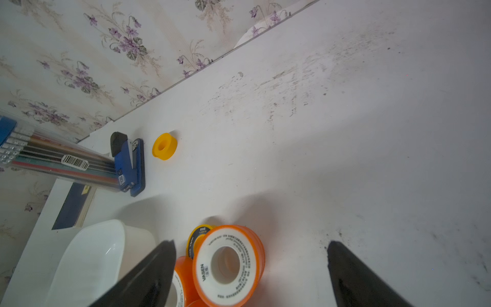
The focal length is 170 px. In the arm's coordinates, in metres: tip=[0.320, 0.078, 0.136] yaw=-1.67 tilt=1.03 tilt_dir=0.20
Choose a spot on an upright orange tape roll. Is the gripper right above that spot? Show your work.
Upright orange tape roll: pixel (229, 265)
Spot straight below the gripper: (297, 252)
Gap right in the picture: about -0.078 m
Gap up in the picture: about -0.015 m
Picture right, in the arm's axes = (cos(yaw), sin(yaw)) = (cos(-1.67), sin(-1.67)) = (-0.099, -0.995)
Picture up, in the arm's axes = (-sin(yaw), cos(yaw)) = (0.995, -0.099)
Move = gap right * picture right + gap up * picture up = -0.078 * (-0.099, -0.995) + (-0.015) * (0.995, -0.099) = (-0.007, 0.079) m
New position = tip + move = (0.320, 0.078) + (-0.007, 0.079) = (0.313, 0.157) m
Length of the move = sqrt((-0.007)^2 + 0.079^2) = 0.079 m
Lined up (within 0.02 m)? 0.079 >= 0.02, so no
